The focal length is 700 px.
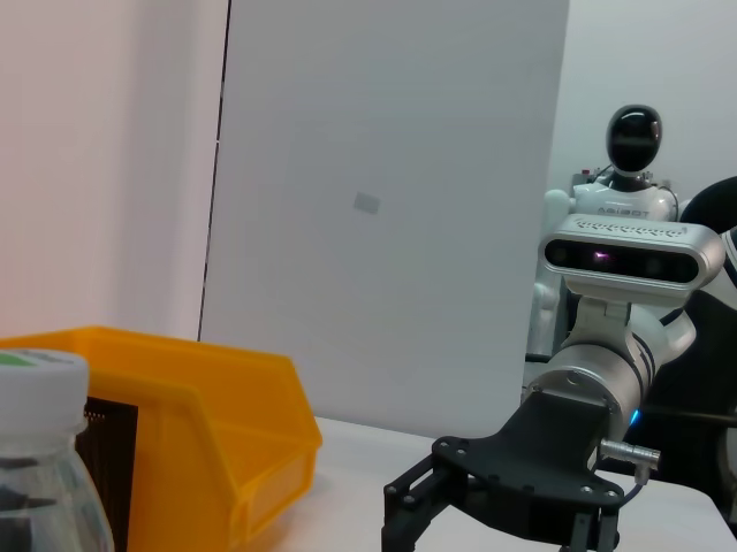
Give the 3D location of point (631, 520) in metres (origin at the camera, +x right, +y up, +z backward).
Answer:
(0.232, -0.208, -0.608)

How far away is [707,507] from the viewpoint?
0.66 m

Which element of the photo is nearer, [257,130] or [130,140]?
[130,140]

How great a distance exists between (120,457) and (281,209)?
1.608 ft

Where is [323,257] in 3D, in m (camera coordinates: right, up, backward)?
(-0.045, 0.026, -0.837)

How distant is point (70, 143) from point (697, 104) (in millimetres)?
2265

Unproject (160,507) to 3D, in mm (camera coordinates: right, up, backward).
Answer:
(-123, -141, -434)

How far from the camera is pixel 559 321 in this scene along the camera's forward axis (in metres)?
2.31

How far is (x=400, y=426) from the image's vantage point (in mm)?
823

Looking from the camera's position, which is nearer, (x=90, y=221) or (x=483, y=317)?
(x=90, y=221)

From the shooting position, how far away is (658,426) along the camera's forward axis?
4.363 feet

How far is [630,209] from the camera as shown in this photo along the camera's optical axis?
83.15 inches

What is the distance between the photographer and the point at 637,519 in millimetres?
612

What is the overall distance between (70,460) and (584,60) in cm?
253.7

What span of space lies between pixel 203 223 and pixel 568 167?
1899 mm

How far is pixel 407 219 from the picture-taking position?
31.95 inches

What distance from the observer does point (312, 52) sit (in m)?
0.83

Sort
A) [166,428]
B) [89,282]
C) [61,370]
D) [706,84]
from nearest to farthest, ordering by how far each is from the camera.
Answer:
[61,370] → [166,428] → [89,282] → [706,84]

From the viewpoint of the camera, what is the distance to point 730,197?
168.3 cm

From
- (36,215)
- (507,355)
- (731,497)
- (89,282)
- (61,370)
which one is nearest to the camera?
(61,370)

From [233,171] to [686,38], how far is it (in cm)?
207.8

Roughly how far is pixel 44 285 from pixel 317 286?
0.31 metres

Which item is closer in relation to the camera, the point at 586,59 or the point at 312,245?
the point at 312,245
